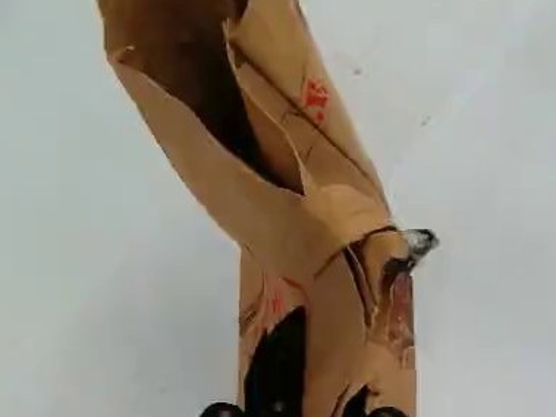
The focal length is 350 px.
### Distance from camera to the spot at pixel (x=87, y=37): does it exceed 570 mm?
yep

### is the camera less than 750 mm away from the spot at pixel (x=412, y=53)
nope

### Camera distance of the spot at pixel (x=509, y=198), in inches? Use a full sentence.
In this image, the depth of the spot at pixel (x=509, y=198) is roughly 31.2 in.

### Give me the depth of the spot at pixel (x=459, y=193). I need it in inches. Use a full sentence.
The z-distance from the camera to the spot at pixel (x=459, y=193) is 31.9 in.

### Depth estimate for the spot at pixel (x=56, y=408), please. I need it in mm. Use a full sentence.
The camera is separated from the spot at pixel (x=56, y=408) by 651 mm.

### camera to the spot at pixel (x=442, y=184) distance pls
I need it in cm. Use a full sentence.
The camera is separated from the spot at pixel (x=442, y=184) by 82.6 cm.

